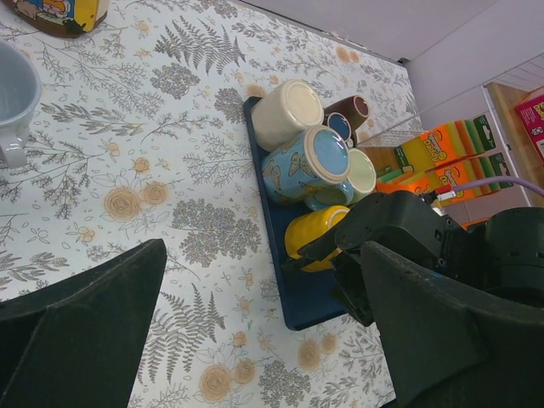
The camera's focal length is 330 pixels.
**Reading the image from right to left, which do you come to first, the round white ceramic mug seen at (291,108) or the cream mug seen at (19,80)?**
The round white ceramic mug.

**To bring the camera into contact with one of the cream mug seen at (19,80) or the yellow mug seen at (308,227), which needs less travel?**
The cream mug.

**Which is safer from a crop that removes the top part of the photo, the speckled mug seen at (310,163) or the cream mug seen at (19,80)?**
The speckled mug.

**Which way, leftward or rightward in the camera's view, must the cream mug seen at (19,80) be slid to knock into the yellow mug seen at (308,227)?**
Rightward.

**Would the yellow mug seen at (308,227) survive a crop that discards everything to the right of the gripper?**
No.

